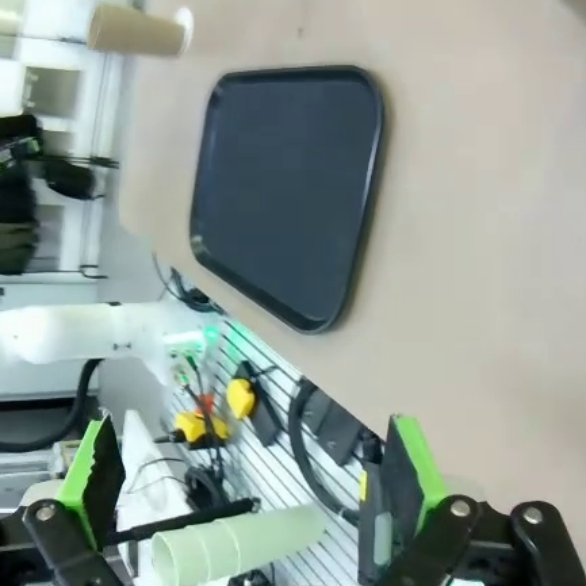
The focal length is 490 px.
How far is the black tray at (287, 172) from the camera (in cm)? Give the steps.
Physical size ≈ 26.7 cm
Opposite edges: (267, 308), (304, 68)
Apparent size = √((304 - 267)² + (308 - 68)²) = 243 px
Depth = focal length · physical size / apparent size = 490 · 26.7 / 243 = 53.8 cm
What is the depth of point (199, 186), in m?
0.694
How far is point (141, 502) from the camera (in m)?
1.178
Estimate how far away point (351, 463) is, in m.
0.641
